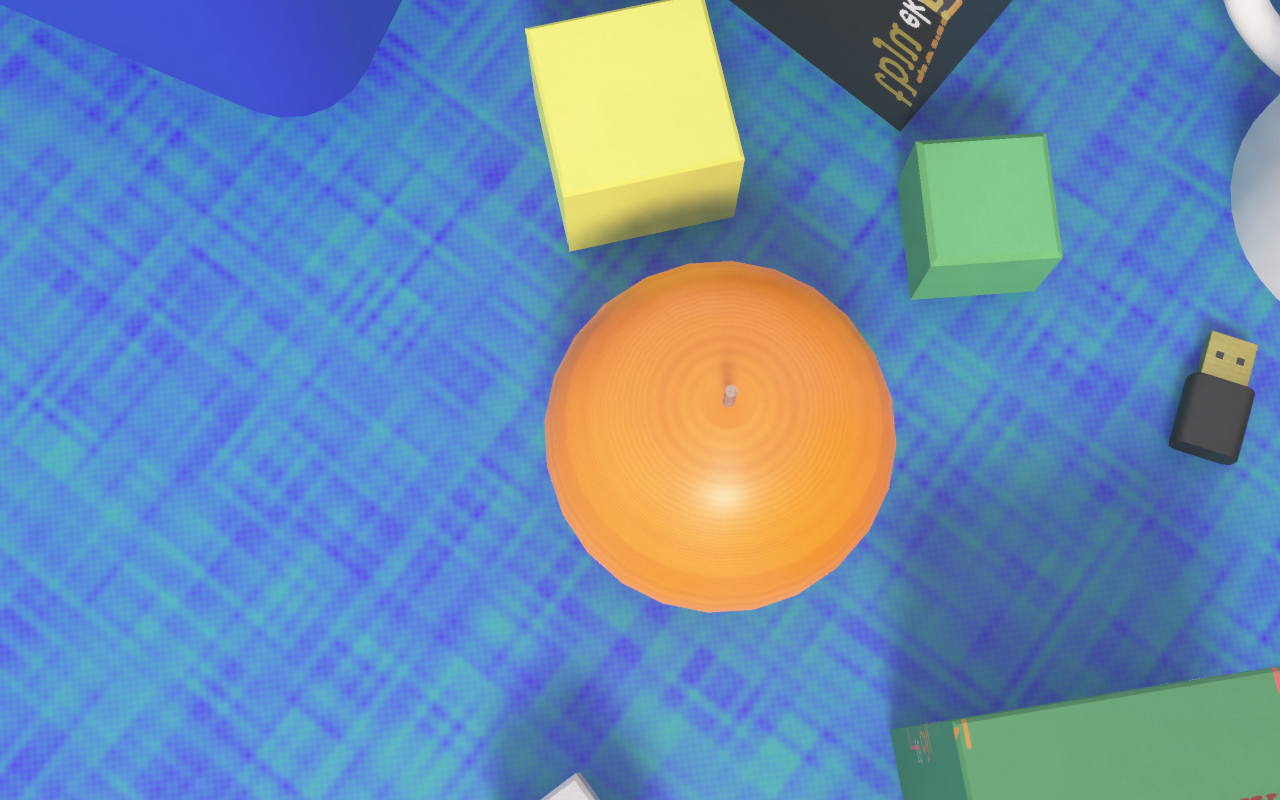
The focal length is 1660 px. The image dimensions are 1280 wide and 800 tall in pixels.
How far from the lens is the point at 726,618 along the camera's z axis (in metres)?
0.404

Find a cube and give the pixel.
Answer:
(636, 121)

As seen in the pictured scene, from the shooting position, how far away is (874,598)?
15.94 inches

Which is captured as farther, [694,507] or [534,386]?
[534,386]

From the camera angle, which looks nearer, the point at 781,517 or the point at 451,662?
the point at 781,517

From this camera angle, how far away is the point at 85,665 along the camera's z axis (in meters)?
0.400

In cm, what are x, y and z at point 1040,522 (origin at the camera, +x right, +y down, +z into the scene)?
(9.9, 3.0, 40.9)

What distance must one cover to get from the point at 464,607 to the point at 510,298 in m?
0.079

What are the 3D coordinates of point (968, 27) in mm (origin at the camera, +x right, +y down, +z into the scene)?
(80, -90, 402)

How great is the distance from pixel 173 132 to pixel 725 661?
196mm

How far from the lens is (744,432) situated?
34.0cm

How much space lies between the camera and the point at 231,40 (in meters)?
0.386

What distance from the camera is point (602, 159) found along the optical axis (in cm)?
38.3

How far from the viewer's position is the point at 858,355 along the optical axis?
357 mm

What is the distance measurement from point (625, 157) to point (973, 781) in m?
0.160

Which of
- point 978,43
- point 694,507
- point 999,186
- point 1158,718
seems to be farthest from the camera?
point 978,43

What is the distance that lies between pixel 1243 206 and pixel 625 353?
0.573 ft

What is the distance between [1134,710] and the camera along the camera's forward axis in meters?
0.320
